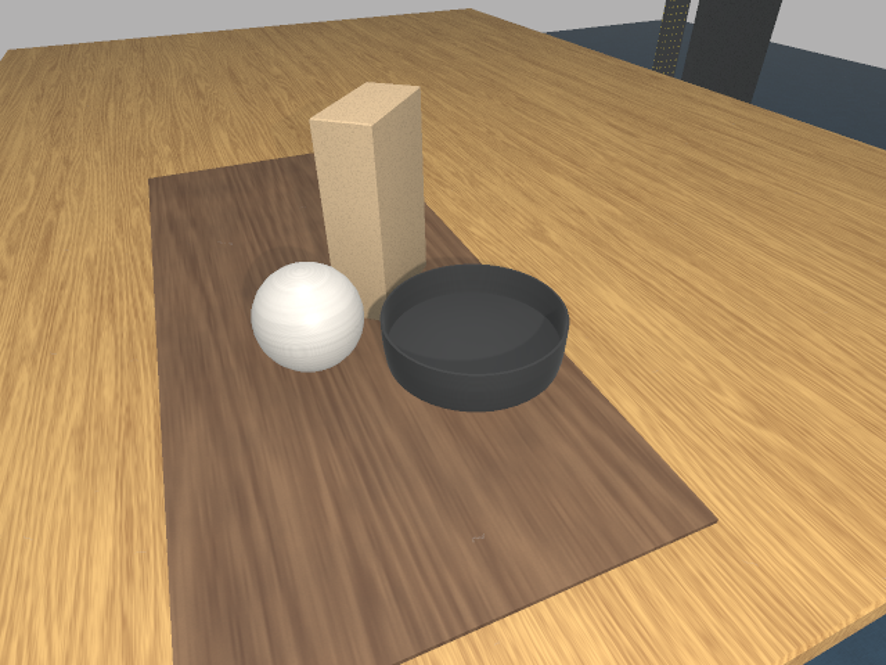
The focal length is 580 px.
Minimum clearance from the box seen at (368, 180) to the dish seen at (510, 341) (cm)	0.6
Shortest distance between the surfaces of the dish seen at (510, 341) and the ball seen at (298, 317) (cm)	1.0
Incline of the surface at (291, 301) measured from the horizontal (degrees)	38
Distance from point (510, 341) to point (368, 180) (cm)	13.3
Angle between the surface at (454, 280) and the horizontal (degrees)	88
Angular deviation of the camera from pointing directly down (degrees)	52
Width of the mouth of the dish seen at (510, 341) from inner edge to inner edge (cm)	11.4
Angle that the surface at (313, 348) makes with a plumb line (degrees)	2
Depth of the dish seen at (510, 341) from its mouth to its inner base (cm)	2.2
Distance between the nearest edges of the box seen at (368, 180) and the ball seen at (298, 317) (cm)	1.6
